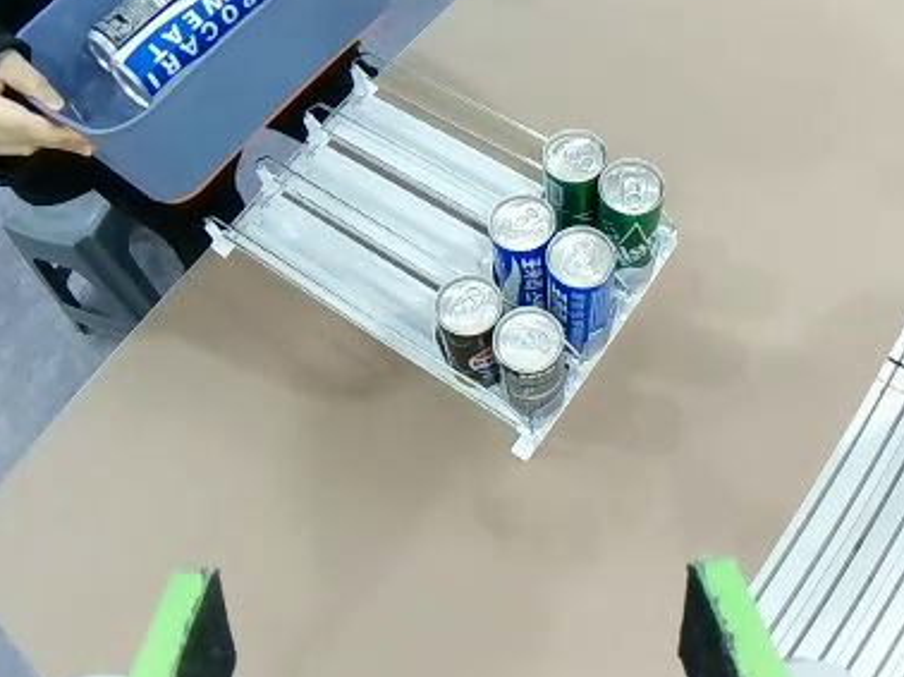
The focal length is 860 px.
[INFO] the black-and-silver can at (532, 343) aperture needed: 0.049 metres.
[INFO] which farther the grey stool vs the blue can at (192, 25): The grey stool.
[INFO] the black-and-silver can at (532, 343) depth value: 0.622 metres.
